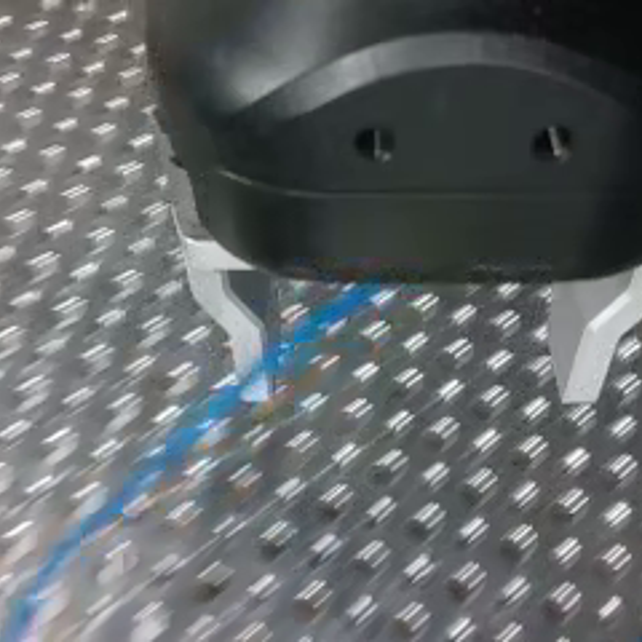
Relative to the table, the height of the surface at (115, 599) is 0.00 meters.
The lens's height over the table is 0.24 meters.
